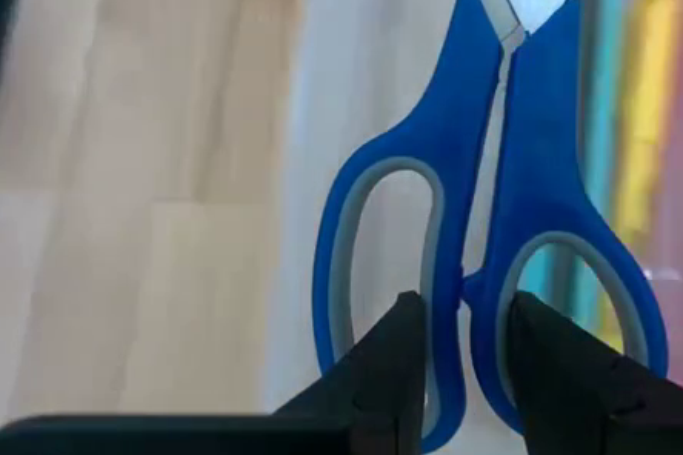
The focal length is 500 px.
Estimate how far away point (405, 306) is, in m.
0.097
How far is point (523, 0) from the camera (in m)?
0.092
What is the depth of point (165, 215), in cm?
19.4
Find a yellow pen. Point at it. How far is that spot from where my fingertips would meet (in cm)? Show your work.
Where the fingertips would meet: pixel (462, 312), depth ~ 10.9 cm
Yellow pen: pixel (653, 39), depth ~ 16.2 cm
Forward = object depth - fingertip depth = 16.2 - 10.9 = 5.3 cm
Right of the fingertips ~ 6.7 cm
Down from the fingertips ~ -8.0 cm
Straight-line distance = sqrt(forward**2 + right**2 + down**2) = sqrt(5.3**2 + 6.7**2 + (-8.0)**2) = 11.7 cm
